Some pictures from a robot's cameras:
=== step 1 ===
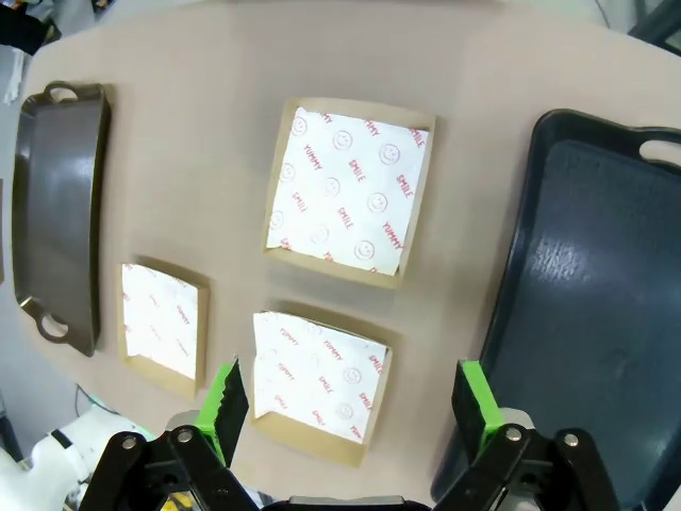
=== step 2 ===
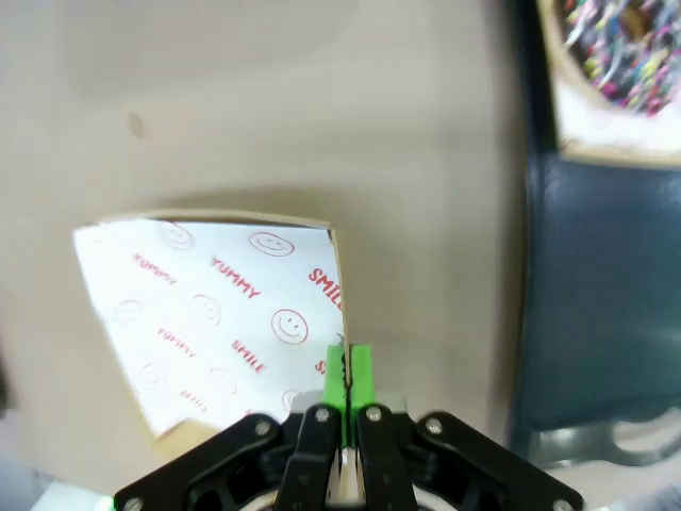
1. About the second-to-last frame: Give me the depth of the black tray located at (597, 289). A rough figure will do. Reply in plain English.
The depth is 28 centimeters.
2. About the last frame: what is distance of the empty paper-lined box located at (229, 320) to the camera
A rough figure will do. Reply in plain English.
16 centimeters or so.
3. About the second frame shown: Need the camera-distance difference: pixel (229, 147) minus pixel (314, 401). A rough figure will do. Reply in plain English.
My estimate is 10 centimeters.
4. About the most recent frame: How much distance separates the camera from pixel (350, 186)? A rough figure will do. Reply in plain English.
21 centimeters, roughly.
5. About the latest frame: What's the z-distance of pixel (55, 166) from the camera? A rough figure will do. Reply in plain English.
About 22 centimeters.
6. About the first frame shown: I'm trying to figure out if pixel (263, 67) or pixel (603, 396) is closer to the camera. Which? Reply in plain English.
Pixel (603, 396) is in front.
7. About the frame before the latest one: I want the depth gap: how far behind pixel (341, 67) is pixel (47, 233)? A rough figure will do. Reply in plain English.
Approximately 18 centimeters.
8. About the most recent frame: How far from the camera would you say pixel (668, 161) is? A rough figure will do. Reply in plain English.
Estimated at 16 centimeters.
